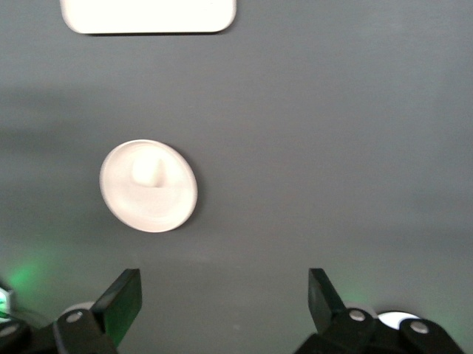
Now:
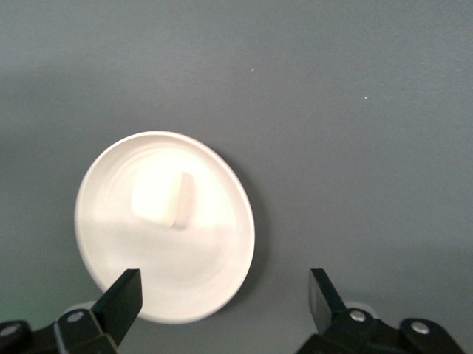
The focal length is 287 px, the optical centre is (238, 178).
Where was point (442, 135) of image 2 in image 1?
[281, 142]
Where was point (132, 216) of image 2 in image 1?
[132, 180]
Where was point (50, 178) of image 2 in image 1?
[81, 160]
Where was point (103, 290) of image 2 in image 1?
[120, 218]
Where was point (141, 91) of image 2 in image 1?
[133, 114]
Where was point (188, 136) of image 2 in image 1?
[160, 139]
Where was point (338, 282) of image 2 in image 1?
[238, 210]
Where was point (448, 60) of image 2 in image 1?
[283, 108]
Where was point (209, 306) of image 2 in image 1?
[175, 223]
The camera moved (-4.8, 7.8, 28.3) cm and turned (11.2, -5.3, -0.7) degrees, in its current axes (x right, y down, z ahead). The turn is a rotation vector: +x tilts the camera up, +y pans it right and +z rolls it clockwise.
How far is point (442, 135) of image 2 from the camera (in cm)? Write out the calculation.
In image 1: (281, 142)
Lens distortion: small
Corrected for the turn = (281, 142) rotated by (-11.2, 5.3, 0.7) degrees = (308, 199)
Disparity in x = 308 - 442 = -134 px
Pixels from centre = 308 - 238 = 70 px
Depth = (focal length * move right - pixels from centre * move ahead) / disparity = (287 * (-4.8) - 70 * 28.3) / (-134) = (-1377.6 - 1981) / (-134) = -3358.6 / (-134) = 25.1 cm
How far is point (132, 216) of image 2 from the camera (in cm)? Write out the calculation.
In image 1: (132, 180)
Lens distortion: small
Corrected for the turn = (132, 180) rotated by (-11.2, 5.3, 0.7) degrees = (159, 235)
Disparity in x = 159 - 132 = 27 px
Pixels from centre = 159 - 238 = -79 px
Depth = (focal length * move right - pixels from centre * move ahead) / disparity = (287 * (-4.8) - (-79) * 28.3) / 27 = (-1377.6 - (-2235.7)) / 27 = 858.1 / 27 = 31.8 cm
